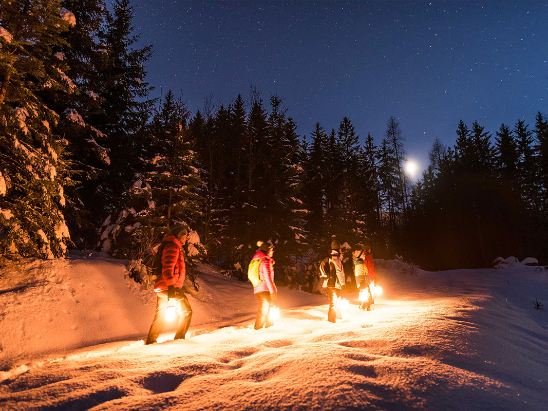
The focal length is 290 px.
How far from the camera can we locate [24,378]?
11.3ft

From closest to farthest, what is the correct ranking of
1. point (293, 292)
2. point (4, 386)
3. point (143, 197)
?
point (4, 386)
point (143, 197)
point (293, 292)

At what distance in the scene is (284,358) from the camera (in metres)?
3.40

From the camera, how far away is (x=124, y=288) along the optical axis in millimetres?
8609

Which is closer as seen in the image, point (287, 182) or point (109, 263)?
point (109, 263)

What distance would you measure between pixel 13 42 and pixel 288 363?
9.40 metres

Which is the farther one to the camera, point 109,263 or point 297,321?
point 109,263

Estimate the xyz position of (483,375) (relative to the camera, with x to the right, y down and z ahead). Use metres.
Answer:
(2.08, 1.69, 2.83)

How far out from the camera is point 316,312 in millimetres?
9383

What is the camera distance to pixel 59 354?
205 inches

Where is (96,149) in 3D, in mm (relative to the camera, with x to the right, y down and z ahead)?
(-7769, -2459, 12770)

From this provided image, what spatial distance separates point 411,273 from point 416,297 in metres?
14.8

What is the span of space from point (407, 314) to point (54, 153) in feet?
34.1

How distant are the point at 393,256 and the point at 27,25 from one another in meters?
32.4

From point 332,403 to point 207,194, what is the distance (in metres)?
21.3

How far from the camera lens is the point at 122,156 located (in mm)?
15447

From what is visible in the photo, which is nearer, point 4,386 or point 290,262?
point 4,386

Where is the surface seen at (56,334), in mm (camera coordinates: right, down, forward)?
(-4394, 2616, 5921)

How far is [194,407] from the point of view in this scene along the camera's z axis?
2369mm

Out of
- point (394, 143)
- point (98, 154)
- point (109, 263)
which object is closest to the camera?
point (109, 263)

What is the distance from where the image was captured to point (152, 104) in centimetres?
1655

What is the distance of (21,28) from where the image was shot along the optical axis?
759 cm

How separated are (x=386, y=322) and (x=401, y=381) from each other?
3.45 m
